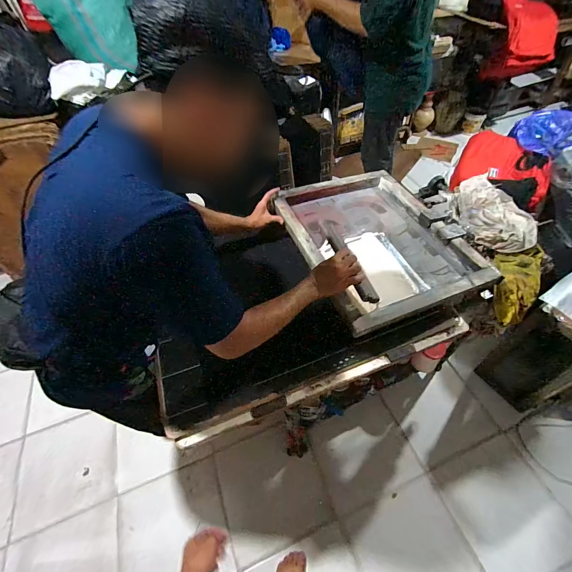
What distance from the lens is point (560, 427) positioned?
136.0 cm

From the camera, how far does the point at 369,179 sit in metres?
1.120

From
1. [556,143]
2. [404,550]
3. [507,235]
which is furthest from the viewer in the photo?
[556,143]

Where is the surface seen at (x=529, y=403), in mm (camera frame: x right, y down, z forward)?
(1030, 489, 1269)

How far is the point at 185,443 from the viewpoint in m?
0.692

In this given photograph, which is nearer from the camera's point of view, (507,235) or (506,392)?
(507,235)

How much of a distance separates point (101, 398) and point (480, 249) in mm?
1146

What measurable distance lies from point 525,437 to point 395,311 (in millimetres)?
1131

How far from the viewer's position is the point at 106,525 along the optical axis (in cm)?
127.6

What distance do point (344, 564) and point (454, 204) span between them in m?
1.368

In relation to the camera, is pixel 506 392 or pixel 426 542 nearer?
pixel 426 542

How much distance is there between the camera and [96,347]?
0.686m

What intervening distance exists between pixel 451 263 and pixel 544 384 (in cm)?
75.3

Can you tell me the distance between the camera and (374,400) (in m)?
1.338

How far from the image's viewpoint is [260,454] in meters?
1.299

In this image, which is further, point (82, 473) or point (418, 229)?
point (82, 473)

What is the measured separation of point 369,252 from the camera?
0.932 meters

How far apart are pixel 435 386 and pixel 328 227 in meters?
1.061

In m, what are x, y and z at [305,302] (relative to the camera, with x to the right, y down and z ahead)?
(0.047, 0.034, 0.687)

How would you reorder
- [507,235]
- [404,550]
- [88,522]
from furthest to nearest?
1. [88,522]
2. [404,550]
3. [507,235]

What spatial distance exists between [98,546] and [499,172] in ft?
7.700

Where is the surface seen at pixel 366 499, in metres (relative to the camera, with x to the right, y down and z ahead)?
(0.324, 0.843, 1.223)

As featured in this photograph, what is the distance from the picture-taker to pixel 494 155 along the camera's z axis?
4.896 feet
